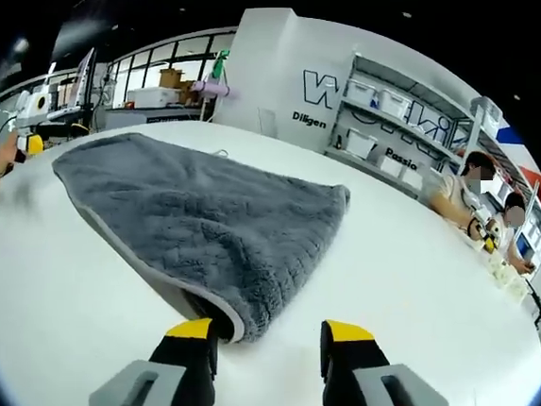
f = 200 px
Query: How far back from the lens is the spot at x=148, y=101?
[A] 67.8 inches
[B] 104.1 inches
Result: [A]
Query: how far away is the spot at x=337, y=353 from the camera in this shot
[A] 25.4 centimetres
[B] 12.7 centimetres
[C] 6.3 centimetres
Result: [C]
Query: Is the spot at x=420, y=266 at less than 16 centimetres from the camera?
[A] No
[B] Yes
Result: [A]
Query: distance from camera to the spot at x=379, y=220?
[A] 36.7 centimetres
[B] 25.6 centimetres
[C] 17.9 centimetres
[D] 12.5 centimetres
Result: [A]
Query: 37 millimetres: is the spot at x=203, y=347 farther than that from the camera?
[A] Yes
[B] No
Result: [A]
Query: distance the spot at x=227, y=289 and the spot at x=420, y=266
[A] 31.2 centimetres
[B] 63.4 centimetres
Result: [A]
